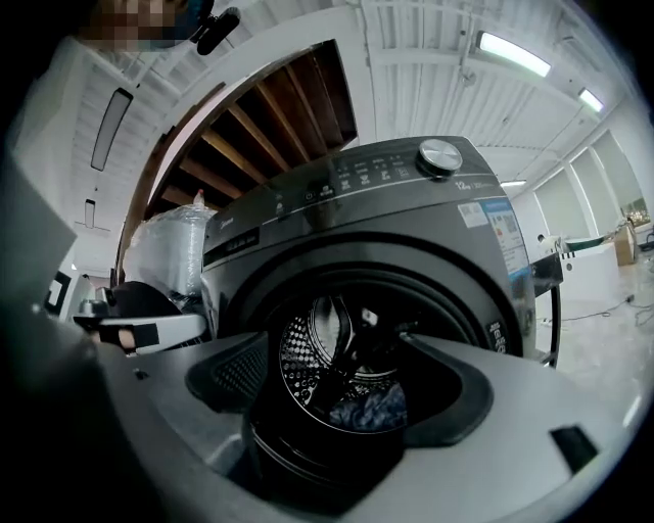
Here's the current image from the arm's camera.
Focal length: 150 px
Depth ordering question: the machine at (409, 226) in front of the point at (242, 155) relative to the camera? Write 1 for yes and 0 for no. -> 1
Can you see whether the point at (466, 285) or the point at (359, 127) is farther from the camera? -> the point at (359, 127)
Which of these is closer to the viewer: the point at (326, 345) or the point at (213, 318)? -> the point at (213, 318)
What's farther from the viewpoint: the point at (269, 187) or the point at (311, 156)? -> the point at (311, 156)
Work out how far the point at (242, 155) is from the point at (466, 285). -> about 1.699 m
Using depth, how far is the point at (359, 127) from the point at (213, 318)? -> about 2.108 m
